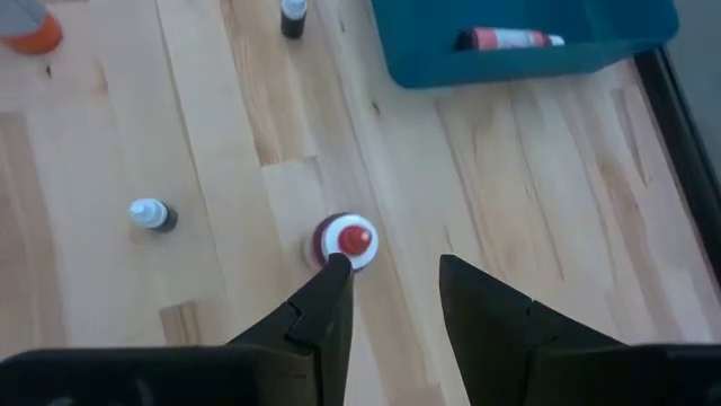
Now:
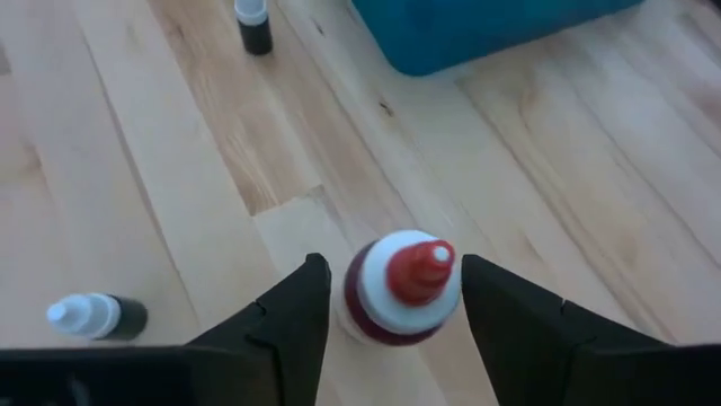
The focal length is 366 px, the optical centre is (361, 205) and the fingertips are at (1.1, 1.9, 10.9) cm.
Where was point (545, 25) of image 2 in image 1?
[516, 73]
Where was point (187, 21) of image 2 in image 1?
out of view
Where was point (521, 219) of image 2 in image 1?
[447, 216]
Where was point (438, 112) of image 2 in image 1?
[414, 120]
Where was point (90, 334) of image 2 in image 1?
[151, 225]
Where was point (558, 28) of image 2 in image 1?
[525, 77]
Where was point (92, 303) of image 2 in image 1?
[156, 207]
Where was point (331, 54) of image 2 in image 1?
[346, 50]
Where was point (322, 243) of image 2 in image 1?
[307, 199]
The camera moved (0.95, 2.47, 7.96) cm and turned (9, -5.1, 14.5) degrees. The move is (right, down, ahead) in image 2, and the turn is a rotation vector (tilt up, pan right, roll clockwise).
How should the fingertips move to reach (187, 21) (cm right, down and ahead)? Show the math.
Same point in image 1: out of view, so can't triangulate
Depth by eye ≈ 24.2 cm
Right of the camera ≈ -11.7 cm
Down from the camera ≈ -12.2 cm
Offset = (right, down, depth) - fingertips = (-11.7, -12.2, 24.2) - (1.1, 1.9, 10.9) = (-12.8, -14.1, 13.3) cm
Between the fingers? no
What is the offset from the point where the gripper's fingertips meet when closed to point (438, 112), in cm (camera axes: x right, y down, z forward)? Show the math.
Same point in image 1: (414, 120)
Lens distortion: small
Corrected for the turn = (414, 120) rotated by (-9, 5.1, -14.5) degrees = (430, 163)
Shift in y = 163 - 112 = 51 px
Pixels from centre = 163 - 205 = -42 px
Depth = (focal length · move down - pixels from centre · move ahead) / shift = (366 · 2.47 - (-42) · 7.96) / 51 = (904.02 - (-334.32)) / 51 = 1238.34 / 51 = 24.3 cm
Right of the camera = (x - centre x) · depth / focal length = (438 - 361) · 24.3 / 366 = 5.1 cm
Down from the camera = (y - centre y) · depth / focal length = (112 - 205) · 24.3 / 366 = -6.2 cm
Offset = (right, down, depth) - fingertips = (5.1, -6.2, 24.3) - (1.1, 1.9, 10.9) = (4.0, -8.1, 13.4) cm
Between the fingers? no
